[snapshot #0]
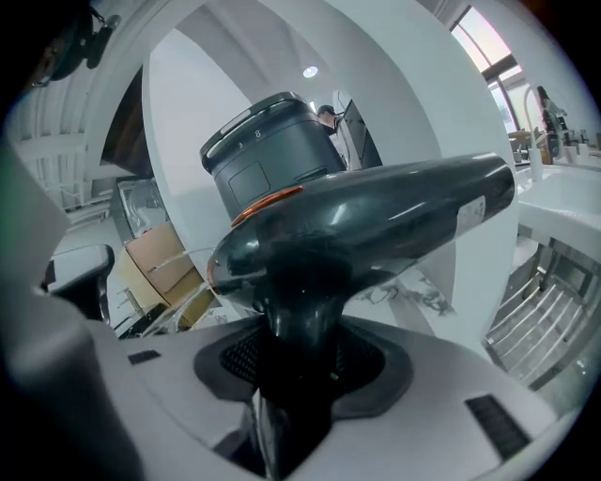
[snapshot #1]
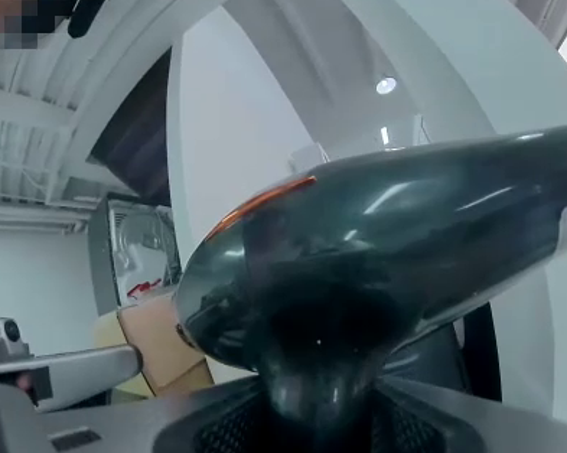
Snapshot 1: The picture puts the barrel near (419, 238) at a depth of 5.8 cm.
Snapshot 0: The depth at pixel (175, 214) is 51.8 cm.
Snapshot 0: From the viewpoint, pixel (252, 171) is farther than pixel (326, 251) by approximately 40.9 cm.
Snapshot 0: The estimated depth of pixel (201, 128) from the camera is 72.5 cm.
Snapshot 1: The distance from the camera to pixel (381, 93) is 379.6 cm.
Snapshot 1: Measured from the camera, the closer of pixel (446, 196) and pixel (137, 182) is pixel (446, 196).
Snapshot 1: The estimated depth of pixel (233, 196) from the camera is 105.0 cm.
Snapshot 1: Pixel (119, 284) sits 122.2 cm from the camera.
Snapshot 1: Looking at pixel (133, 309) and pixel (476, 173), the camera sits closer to pixel (476, 173).
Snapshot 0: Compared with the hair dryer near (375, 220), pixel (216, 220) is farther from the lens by 64.0 cm.
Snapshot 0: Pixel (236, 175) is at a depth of 48.8 cm.
